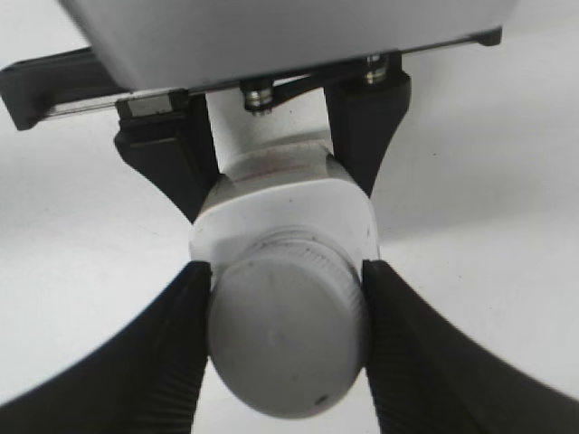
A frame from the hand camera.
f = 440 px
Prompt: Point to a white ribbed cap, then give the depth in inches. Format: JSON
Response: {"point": [288, 334], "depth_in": 4.1}

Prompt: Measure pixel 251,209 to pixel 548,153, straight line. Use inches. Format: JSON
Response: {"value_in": 6.5}

